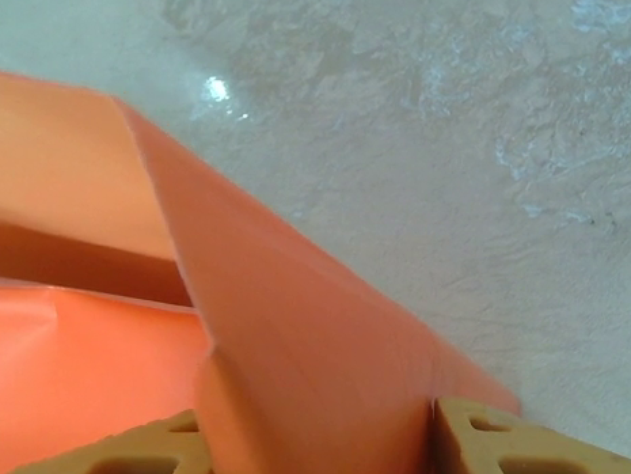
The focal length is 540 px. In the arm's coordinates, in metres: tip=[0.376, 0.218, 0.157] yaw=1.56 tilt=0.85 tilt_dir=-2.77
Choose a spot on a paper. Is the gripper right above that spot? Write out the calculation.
Paper: at (287, 357)
Going straight down, the gripper lands at: (481, 411)
Gap right in the picture ≈ 0.005 m, ignoring height (the point only appears left of the landing spot because of the viewpoint)
Gap up in the picture ≈ 0.009 m
Picture right, in the arm's axes = (cos(yaw), sin(yaw)) = (cos(1.56), sin(1.56)) = (0.011, 1.000)
Picture up, in the arm's axes = (-sin(yaw), cos(yaw)) = (-1.000, 0.011)
Move = gap right * picture right + gap up * picture up = 0.005 * (0.011, 1.000) + 0.009 * (-1.000, 0.011) = (-0.009, 0.005) m
Goal = tip + move = (0.376, 0.218) + (-0.009, 0.005) = (0.367, 0.223) m
Length of the move = sqrt((-0.009)^2 + 0.005^2) = 0.010 m
Lined up (within 0.02 m)? 0.010 < 0.02, so yes
